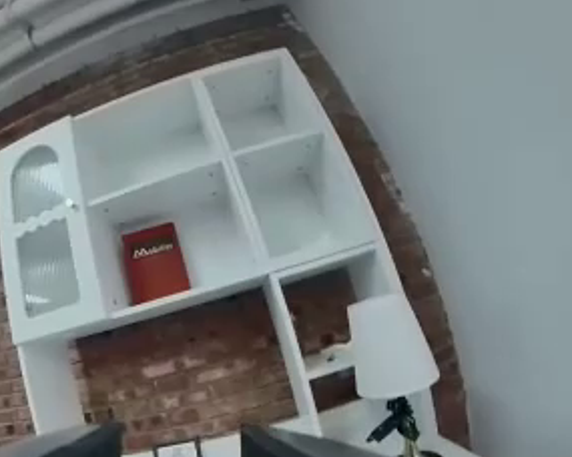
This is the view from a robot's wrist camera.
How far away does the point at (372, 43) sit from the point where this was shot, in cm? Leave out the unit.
105.5
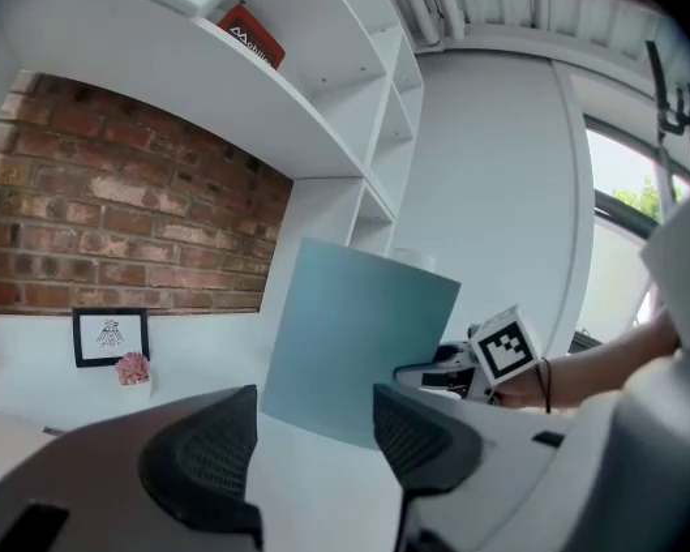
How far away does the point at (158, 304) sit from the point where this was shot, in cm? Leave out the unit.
35.6
